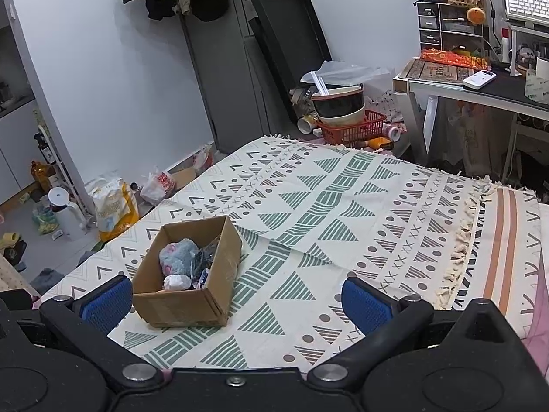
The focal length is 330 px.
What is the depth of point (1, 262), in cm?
80.2
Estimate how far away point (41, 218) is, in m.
1.786
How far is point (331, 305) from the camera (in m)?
0.496
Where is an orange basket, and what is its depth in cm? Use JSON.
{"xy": [370, 129], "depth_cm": 90.2}
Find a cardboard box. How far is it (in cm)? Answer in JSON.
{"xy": [181, 308], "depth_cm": 49.6}
